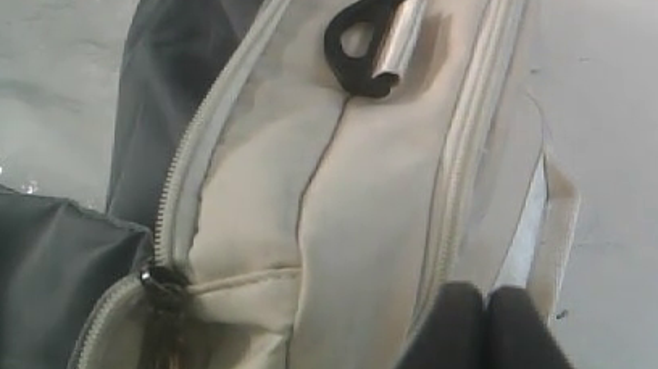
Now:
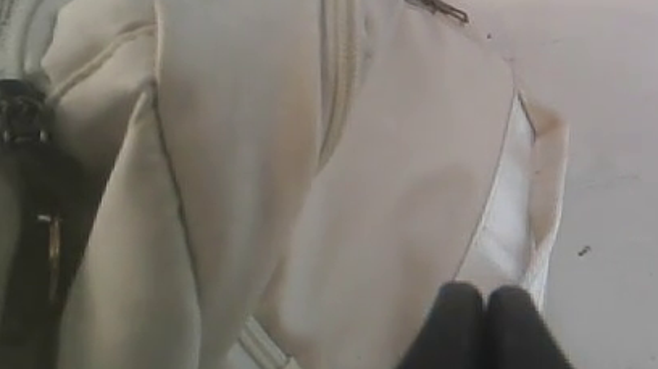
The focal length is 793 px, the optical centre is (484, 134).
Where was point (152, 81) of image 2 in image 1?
[290, 328]
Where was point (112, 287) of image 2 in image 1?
out of view
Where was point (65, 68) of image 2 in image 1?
[211, 272]
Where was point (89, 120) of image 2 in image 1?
[224, 320]
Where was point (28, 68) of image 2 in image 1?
[176, 256]
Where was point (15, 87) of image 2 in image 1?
[164, 275]
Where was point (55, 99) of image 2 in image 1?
[197, 291]
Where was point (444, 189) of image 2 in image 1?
[465, 264]
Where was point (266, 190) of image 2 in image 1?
out of view
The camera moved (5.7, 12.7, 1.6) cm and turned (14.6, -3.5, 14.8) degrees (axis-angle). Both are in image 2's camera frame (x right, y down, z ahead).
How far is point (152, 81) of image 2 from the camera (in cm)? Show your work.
Match in image 1: (290, 328)
Lens distortion: small
Without the rotation = (290, 328) rotated by (-14.6, 3.5, -14.8) degrees = (411, 599)
Disparity in y = 599 − 81 = 518 px
Pixels from centre = 599 − 134 = 465 px
Depth = (focal length × move down − pixels from centre × move ahead) ÷ disparity = (793 × 12.7 − 465 × 1.6) ÷ 518 = (10071.1 − 744) ÷ 518 = 9327.1 ÷ 518 = 18.0 cm
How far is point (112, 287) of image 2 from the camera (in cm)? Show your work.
Match in image 1: out of view, so can't triangulate
Estimated depth ≈ 18.5 cm
